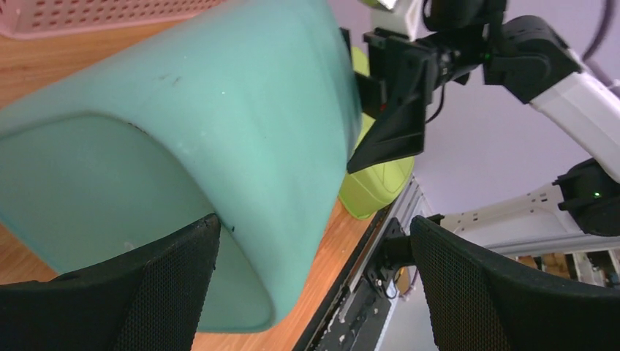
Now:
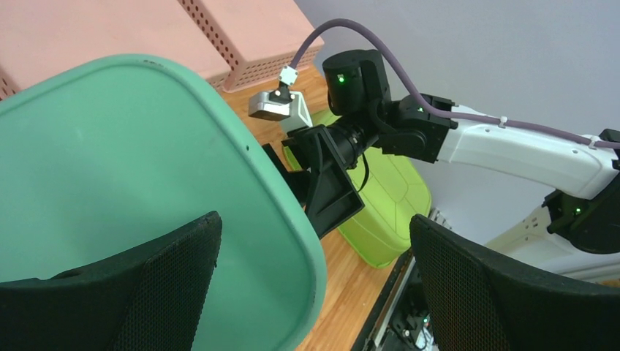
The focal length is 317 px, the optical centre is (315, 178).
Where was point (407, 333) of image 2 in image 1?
[380, 282]
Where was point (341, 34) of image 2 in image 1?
out of view
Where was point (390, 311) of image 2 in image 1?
[365, 261]
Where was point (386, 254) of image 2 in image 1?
[369, 206]
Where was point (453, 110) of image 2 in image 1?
moved
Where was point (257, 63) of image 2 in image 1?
out of view
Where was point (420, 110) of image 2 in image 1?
moved
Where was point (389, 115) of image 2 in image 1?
moved
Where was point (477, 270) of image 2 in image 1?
on the gripper
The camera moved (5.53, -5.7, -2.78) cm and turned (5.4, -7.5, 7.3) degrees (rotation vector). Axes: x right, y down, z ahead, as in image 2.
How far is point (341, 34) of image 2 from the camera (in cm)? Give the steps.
Match in image 1: out of view, so can't triangulate
Depth by eye ≈ 81.5 cm
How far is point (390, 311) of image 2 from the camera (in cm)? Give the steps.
Match in image 1: (365, 261)
Lens distortion: small
Corrected for the turn = (365, 261) rotated by (-5.4, 7.5, -7.3) degrees = (424, 287)
Disparity in x = 424 - 390 = 34 px
Pixels from centre = 424 - 315 = 109 px
Depth = (focal length * move right - pixels from centre * move ahead) / disparity = (317 * 5.53 - 109 * (-2.78)) / 34 = (1753.01 - (-303.02)) / 34 = 2056.03 / 34 = 60.5 cm
